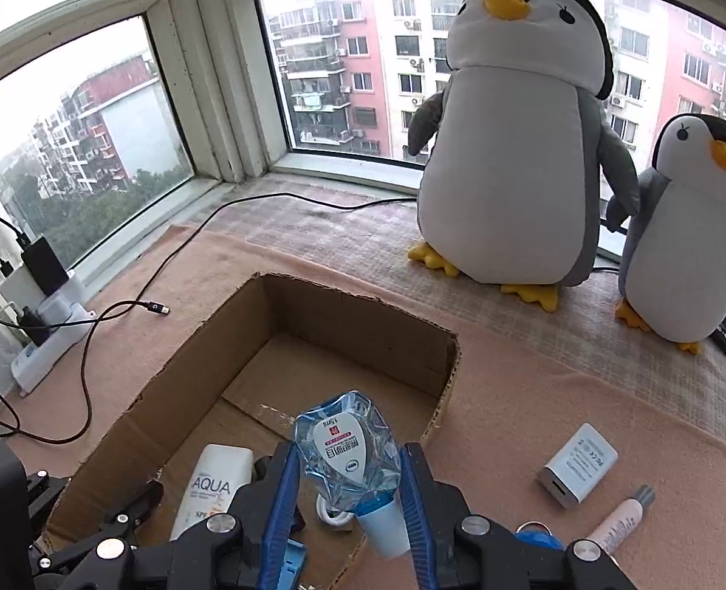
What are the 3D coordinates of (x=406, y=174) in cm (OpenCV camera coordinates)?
(5.8, -16.3, 48.4)

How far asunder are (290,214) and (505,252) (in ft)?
0.922

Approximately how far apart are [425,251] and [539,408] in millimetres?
190

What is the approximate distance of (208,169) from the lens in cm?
55.6

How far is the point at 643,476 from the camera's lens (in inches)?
7.50

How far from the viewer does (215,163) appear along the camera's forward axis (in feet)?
1.801

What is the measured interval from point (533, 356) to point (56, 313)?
19.23 inches

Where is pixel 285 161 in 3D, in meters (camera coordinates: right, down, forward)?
(-0.121, -0.218, 0.568)

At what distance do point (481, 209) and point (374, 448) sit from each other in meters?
0.245

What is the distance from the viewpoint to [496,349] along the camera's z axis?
28.7 centimetres

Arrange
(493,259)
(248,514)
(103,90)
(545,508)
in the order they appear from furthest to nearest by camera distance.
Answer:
(103,90) > (493,259) > (545,508) > (248,514)

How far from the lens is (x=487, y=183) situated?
0.284m

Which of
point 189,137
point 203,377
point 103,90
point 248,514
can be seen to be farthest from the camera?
point 189,137

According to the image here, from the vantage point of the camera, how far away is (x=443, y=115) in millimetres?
302

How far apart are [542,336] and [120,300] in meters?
0.459

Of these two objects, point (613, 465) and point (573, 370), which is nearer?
point (613, 465)

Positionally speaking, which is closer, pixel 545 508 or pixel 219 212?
pixel 545 508

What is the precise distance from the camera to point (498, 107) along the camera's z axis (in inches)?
9.83

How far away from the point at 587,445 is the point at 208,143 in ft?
1.986

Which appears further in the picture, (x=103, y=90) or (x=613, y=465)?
(x=103, y=90)

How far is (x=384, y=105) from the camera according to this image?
45.5 cm

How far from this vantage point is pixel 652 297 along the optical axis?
0.264 metres

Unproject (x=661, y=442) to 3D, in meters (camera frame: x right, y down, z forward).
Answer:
(0.235, 0.100, 0.206)
